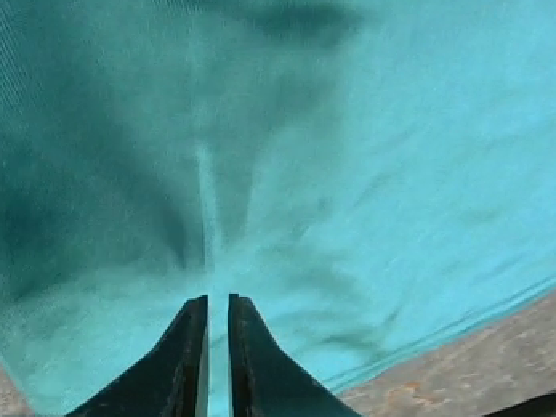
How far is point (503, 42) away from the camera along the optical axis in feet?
0.54

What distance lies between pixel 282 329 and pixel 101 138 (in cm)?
8.4

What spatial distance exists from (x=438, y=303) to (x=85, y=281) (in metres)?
0.12

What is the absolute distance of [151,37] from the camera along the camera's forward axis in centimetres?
12.2

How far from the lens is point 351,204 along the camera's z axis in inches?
6.68

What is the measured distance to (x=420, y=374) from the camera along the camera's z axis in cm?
23.4

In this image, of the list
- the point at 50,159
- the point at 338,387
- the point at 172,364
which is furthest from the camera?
the point at 338,387

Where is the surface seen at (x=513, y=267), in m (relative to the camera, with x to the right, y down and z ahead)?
(0.079, 0.020, 0.219)

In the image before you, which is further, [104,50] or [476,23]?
[476,23]

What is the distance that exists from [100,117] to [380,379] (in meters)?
0.14

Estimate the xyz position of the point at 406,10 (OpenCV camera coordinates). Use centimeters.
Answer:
(2.9, -4.4, 14.6)

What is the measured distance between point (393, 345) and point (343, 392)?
0.94 inches

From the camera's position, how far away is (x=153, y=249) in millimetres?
150

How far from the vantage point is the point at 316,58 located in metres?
0.14

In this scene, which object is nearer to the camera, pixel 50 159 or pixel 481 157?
pixel 50 159

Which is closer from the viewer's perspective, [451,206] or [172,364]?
[172,364]

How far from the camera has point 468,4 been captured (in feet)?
0.50

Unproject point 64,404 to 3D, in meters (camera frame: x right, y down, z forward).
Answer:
(-0.057, 0.053, 0.163)

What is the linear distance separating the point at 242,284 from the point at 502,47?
90mm

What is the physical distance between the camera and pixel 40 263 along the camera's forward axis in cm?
13.6

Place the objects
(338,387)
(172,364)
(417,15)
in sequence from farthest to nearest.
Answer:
(338,387) → (417,15) → (172,364)

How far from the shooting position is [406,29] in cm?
14.9

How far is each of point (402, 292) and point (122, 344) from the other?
0.293 ft
